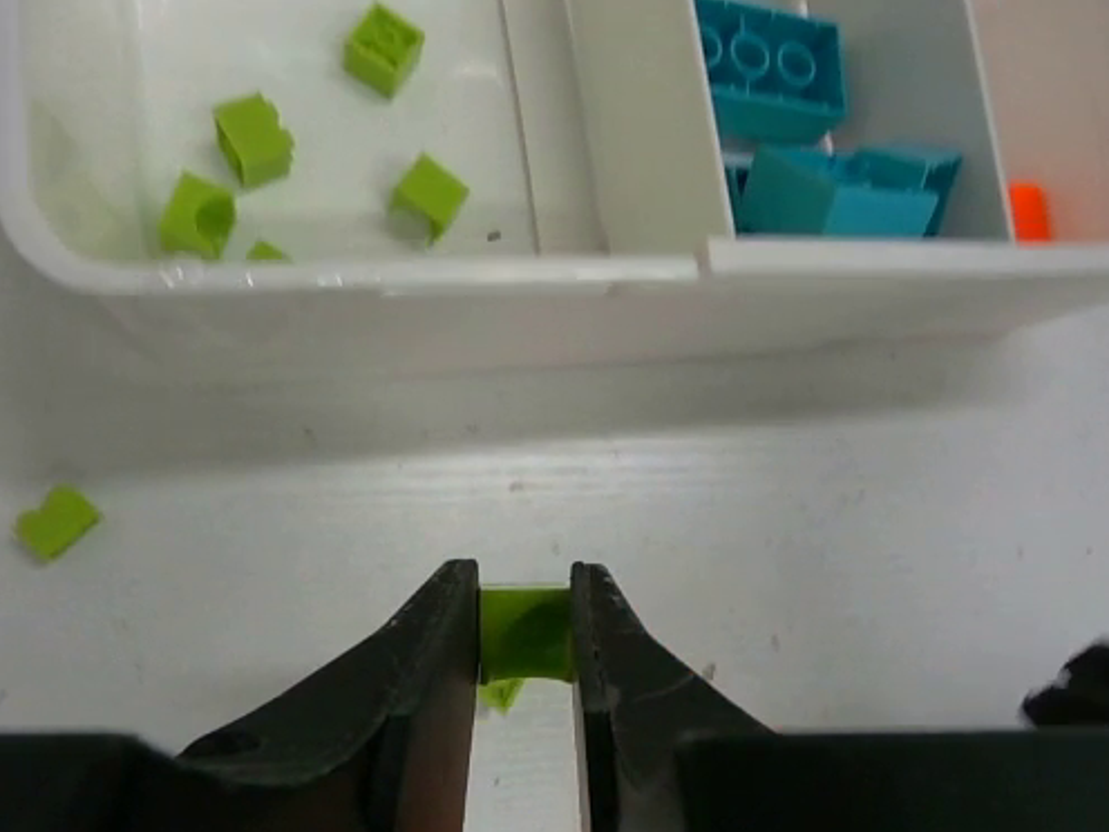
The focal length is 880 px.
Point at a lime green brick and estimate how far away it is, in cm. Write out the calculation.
Position in the image: (59, 524)
Edges: (28, 549), (82, 495)
Span in the image = sqrt((82 - 28)^2 + (549 - 495)^2) = 76 px
Actual span: about 1.6 cm
Depth = focal length * actual span / span in the image = 880 * 1.6 / 76 = 18.5 cm
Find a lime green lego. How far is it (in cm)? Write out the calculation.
Position in the image: (385, 43)
Edges: (361, 82), (404, 18)
Span in the image = sqrt((404 - 361)^2 + (82 - 18)^2) = 77 px
Actual span: about 2.0 cm
Depth = focal length * actual span / span in the image = 880 * 2.0 / 77 = 22.9 cm
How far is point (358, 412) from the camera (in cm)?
23.1
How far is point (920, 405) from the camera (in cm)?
29.5
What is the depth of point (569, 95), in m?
0.259
